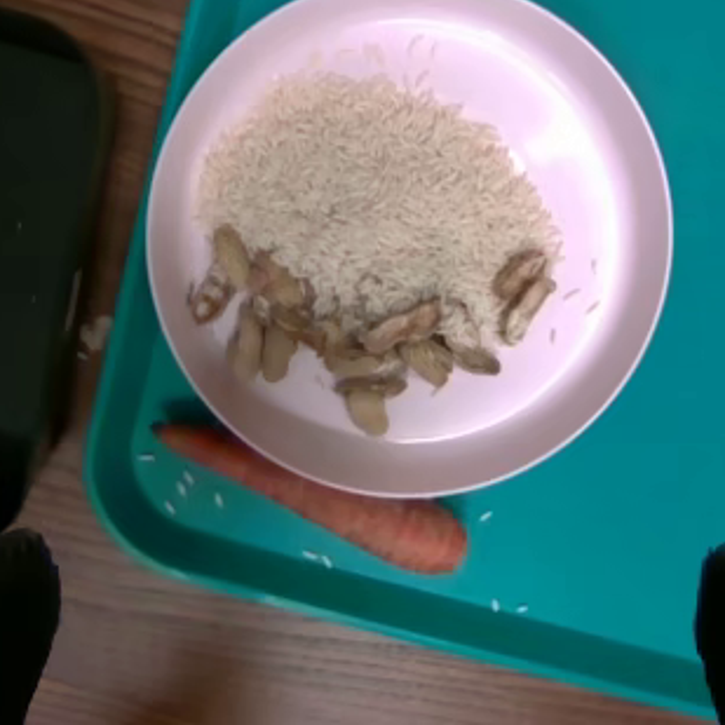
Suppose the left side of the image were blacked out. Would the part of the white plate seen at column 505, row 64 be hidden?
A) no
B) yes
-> A
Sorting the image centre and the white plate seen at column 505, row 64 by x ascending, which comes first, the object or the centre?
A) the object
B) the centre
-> B
